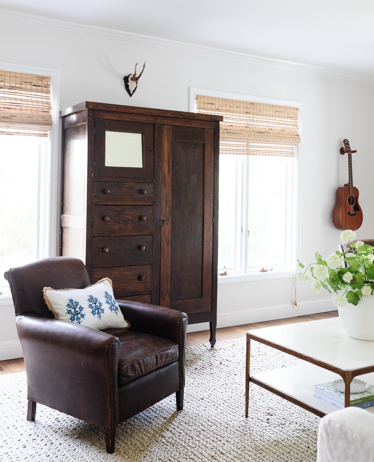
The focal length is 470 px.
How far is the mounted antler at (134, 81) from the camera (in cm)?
370.7
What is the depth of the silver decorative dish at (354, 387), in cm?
221.9
